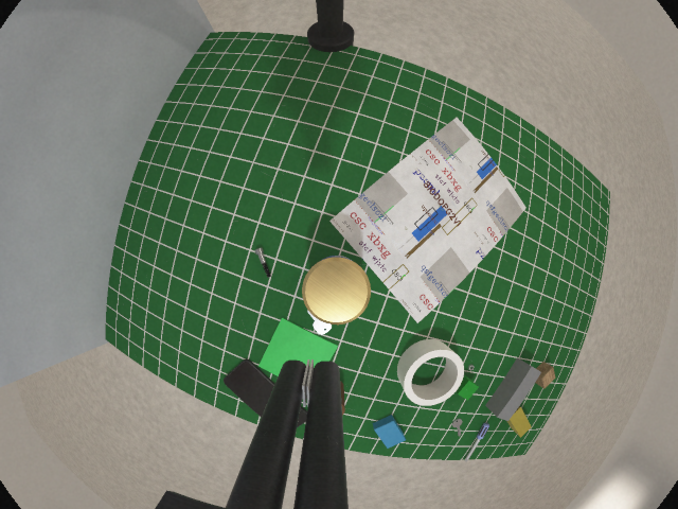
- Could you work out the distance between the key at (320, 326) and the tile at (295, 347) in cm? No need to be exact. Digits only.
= 5
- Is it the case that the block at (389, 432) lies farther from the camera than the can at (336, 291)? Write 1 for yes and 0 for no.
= 1
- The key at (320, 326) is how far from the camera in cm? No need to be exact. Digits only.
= 37
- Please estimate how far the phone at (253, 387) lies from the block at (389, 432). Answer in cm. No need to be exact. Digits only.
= 25
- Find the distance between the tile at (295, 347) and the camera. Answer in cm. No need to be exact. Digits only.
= 37
